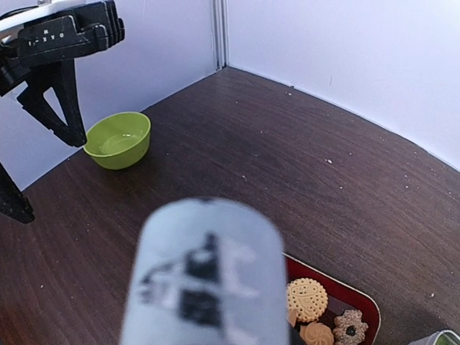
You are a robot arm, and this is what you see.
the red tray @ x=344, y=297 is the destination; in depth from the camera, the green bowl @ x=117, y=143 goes closer
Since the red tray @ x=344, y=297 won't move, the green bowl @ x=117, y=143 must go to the right in the image to meet it.
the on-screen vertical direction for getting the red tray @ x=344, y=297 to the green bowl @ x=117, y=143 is up
